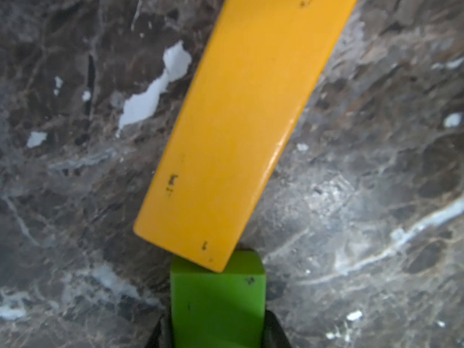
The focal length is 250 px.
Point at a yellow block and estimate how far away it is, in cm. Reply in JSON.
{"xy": [291, 1], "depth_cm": 6.2}
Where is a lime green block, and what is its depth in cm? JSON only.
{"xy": [218, 302], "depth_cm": 7.8}
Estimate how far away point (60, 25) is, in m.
0.08
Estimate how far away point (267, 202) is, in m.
0.09
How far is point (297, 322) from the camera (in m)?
0.10
